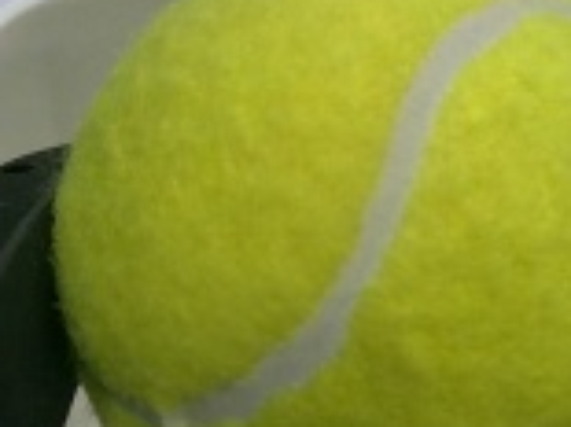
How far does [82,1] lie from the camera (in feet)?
0.447

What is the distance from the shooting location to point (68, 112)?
0.488 ft

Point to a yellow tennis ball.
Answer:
(377, 255)

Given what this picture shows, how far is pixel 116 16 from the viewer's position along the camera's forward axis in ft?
0.461

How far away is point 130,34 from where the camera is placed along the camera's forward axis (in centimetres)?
14.5

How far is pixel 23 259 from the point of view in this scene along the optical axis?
0.085 metres
